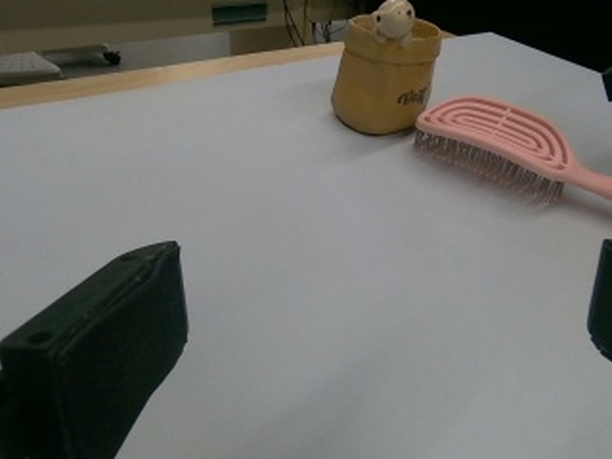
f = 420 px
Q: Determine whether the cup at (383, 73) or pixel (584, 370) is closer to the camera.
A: pixel (584, 370)
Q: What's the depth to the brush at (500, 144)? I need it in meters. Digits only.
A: 0.279
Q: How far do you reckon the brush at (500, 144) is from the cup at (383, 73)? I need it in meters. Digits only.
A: 0.101
